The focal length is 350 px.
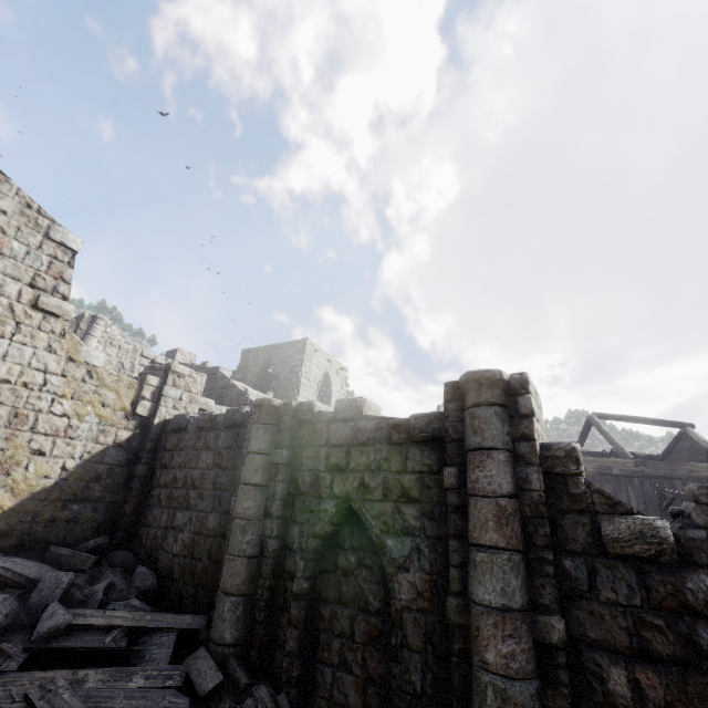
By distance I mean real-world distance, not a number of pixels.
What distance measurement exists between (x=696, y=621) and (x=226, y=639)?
653 cm

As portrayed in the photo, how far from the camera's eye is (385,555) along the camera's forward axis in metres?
5.64

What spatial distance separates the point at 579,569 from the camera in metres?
4.34

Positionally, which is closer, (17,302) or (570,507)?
(570,507)

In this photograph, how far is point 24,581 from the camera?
6.71m

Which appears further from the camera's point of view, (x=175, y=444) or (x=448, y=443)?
(x=175, y=444)

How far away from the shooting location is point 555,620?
13.3 feet

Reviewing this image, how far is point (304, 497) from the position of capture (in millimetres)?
6863

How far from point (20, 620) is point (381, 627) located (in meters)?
5.92

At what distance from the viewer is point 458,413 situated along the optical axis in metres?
5.62

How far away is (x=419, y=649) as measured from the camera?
193 inches

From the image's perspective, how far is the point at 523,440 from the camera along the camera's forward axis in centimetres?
498

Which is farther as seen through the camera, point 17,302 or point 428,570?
point 17,302

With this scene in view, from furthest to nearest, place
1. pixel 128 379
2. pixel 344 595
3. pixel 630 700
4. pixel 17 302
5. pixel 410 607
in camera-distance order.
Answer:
pixel 128 379 > pixel 17 302 > pixel 344 595 > pixel 410 607 > pixel 630 700

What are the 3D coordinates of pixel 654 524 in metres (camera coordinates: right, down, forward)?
(3.48, 1.98, 4.10)

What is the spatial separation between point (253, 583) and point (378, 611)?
2.37 metres

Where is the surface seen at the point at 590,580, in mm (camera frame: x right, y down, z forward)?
(2838, 2719, 4254)

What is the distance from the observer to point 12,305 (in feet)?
27.3

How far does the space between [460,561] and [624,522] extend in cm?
205

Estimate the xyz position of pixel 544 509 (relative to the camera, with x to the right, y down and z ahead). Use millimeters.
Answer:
(2462, 2005, 4566)

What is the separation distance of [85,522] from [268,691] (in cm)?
635

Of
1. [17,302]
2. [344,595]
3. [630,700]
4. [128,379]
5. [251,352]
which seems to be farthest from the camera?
[251,352]

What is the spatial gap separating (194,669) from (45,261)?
31.8 feet
